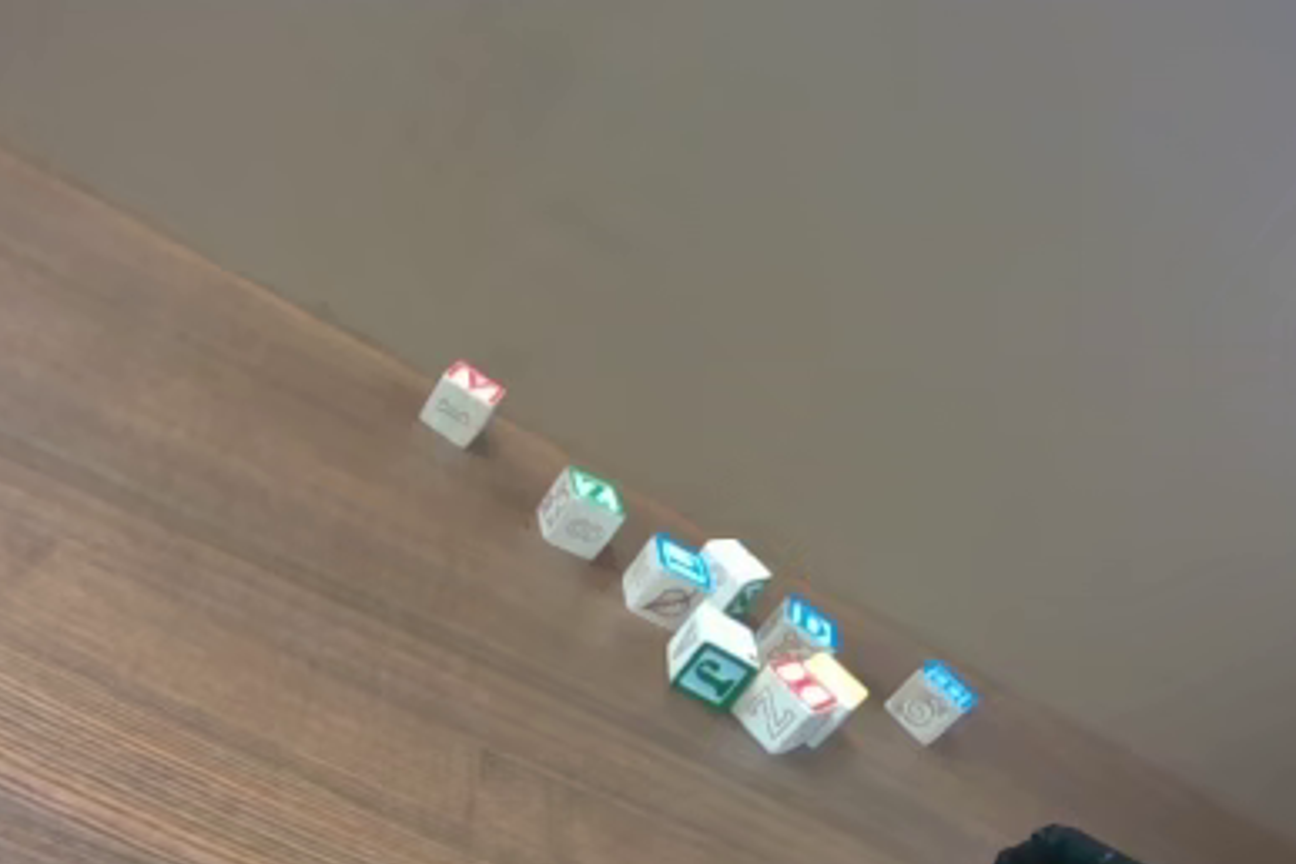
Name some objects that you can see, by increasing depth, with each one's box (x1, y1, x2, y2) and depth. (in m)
white letter block: [733, 656, 841, 753], 0.488 m
white letter block: [666, 606, 760, 707], 0.488 m
white letter block: [623, 532, 710, 630], 0.525 m
white letter block: [536, 465, 626, 559], 0.537 m
white letter block: [757, 593, 841, 660], 0.540 m
white letter block: [703, 539, 770, 620], 0.559 m
white letter block: [419, 362, 506, 449], 0.567 m
white letter block: [884, 660, 978, 747], 0.577 m

